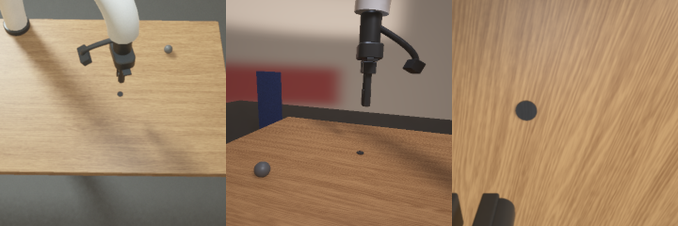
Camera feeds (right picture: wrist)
How much farther forward along the tool axis is the coin than the fingertips in millimetres? Roughly is fine. 118
how much do we shift the wrist sideways to center the fingers on the coin
Measure in millimetres. Roughly is fine. Use signs: + is right. +13
